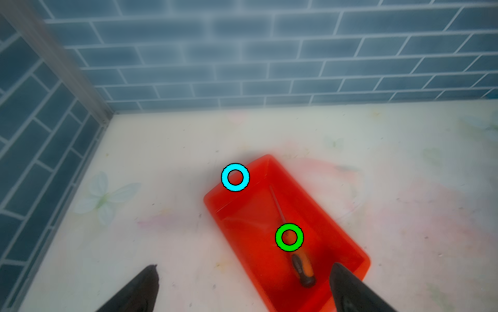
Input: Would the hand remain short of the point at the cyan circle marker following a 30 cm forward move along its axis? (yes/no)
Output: No
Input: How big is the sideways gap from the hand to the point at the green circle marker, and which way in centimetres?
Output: Should be 7.4 cm to the right.
